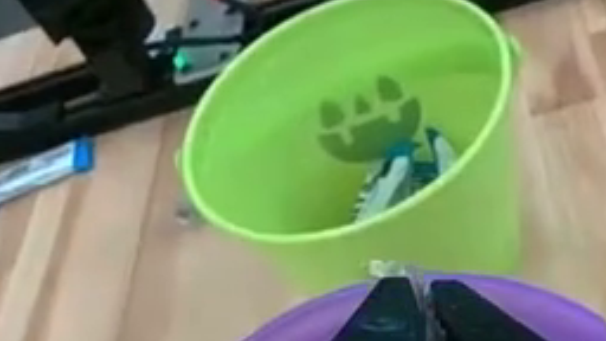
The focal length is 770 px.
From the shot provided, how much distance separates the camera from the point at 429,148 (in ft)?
1.328

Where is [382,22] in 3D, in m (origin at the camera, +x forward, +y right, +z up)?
(0.379, 0.040, 0.073)

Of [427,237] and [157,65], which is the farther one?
[157,65]

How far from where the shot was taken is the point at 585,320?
197mm

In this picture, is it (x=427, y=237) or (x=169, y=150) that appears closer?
(x=427, y=237)

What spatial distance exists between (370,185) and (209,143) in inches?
3.65

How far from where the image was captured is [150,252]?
19.34 inches

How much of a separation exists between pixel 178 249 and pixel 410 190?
16.0 cm

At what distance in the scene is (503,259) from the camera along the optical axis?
1.139ft

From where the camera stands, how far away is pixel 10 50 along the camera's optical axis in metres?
0.753

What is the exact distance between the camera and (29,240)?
0.549 meters

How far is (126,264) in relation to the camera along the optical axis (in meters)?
0.492

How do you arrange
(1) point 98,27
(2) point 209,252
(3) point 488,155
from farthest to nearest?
(1) point 98,27, (2) point 209,252, (3) point 488,155

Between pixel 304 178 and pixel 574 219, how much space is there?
0.465 ft

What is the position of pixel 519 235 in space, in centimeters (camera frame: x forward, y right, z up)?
(36.9, 10.6, -3.2)

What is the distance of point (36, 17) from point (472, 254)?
338 mm

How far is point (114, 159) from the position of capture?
0.571 metres

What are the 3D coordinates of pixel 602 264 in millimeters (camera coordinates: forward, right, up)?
(355, 143, -44)

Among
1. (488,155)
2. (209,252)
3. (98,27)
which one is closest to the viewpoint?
(488,155)

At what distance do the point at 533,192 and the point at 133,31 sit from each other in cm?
30.4

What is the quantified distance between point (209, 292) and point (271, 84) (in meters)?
0.133

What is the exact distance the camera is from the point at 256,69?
1.258ft

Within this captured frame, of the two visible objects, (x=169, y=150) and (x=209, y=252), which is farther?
(x=169, y=150)
